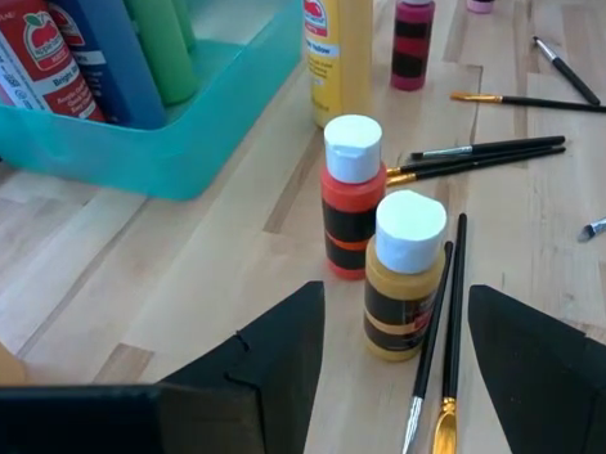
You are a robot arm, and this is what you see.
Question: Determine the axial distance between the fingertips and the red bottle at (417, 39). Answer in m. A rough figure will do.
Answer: 0.31 m

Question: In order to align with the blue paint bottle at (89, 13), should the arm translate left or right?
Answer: Left

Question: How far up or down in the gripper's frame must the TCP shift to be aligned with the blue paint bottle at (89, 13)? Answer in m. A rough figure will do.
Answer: Up by 0.10 m

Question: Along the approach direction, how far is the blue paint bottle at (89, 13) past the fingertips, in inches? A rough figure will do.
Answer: 8 in

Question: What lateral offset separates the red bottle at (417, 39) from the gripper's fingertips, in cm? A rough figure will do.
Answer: Right by 4 cm

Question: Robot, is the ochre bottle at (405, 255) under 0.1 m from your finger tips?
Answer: Yes

